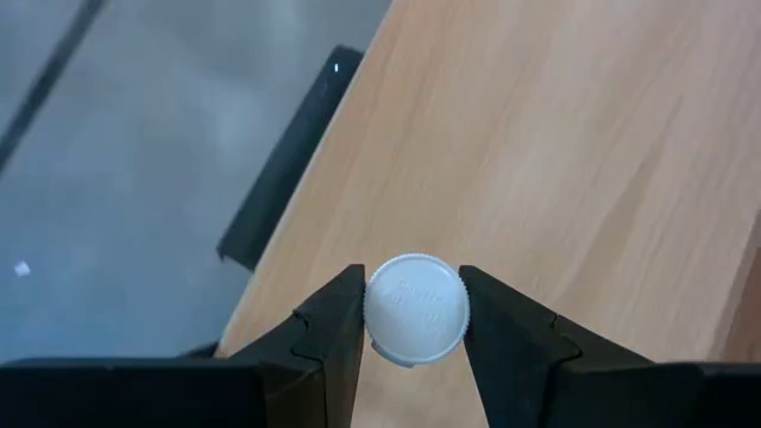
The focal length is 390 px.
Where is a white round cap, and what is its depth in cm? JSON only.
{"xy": [416, 293], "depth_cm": 9.1}
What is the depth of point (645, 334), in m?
0.161
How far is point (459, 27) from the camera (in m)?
0.185
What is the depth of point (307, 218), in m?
0.176
